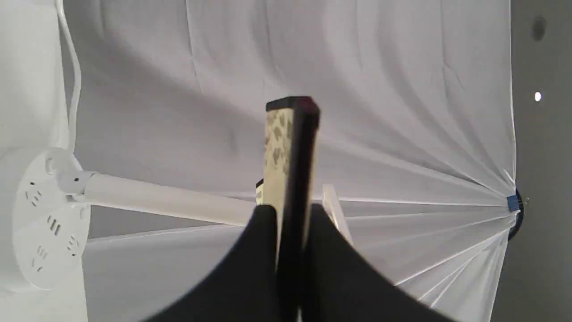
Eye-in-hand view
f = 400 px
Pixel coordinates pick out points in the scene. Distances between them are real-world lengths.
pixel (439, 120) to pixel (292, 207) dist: 1.3 m
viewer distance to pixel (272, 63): 1.3 m
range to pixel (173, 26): 1.3 m
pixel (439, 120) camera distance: 1.3 m
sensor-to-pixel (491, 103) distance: 1.3 m
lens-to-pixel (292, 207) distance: 0.1 m
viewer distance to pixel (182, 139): 1.3 m
